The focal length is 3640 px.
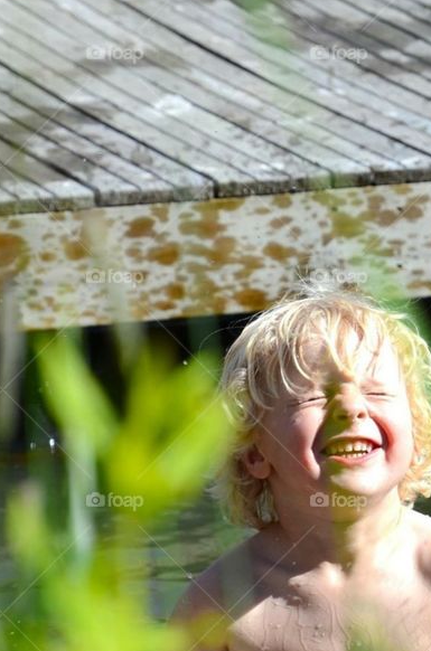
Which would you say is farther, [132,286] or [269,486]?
[132,286]

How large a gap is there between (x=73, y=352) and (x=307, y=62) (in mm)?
9021

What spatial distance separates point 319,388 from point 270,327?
26cm

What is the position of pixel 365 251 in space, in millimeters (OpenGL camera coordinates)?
(76, 38, -1851)

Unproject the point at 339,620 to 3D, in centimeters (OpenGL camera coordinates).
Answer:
(20, -47, -576)

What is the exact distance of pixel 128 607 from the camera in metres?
1.74

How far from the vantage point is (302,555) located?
19.2 feet

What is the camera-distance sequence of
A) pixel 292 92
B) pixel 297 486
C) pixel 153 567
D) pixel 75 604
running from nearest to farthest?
pixel 75 604 < pixel 292 92 < pixel 297 486 < pixel 153 567

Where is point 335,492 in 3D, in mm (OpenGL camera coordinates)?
(184, -257, -5579)

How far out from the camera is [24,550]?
5.42ft

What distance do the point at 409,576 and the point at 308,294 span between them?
56cm

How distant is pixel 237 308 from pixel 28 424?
2.42 feet

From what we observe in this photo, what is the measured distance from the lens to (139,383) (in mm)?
1875

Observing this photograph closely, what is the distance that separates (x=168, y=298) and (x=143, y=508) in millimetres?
7813

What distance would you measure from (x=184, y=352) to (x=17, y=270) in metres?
1.90

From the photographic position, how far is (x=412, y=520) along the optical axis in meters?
5.87

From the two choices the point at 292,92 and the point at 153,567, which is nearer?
the point at 292,92

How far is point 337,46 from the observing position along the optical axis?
1080cm

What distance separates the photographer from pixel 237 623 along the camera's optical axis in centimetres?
582

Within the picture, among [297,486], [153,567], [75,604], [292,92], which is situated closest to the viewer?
[75,604]

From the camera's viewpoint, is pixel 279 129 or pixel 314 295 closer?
pixel 314 295

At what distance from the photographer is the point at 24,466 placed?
1005cm

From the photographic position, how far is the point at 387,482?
549 centimetres
